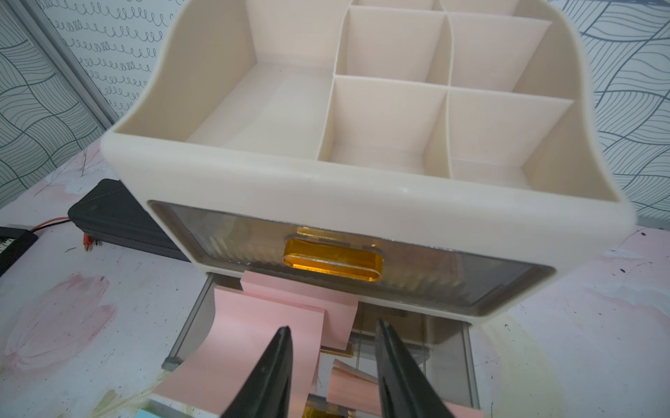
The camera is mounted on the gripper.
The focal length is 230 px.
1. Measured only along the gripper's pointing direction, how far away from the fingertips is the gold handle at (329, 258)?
2.8 cm.
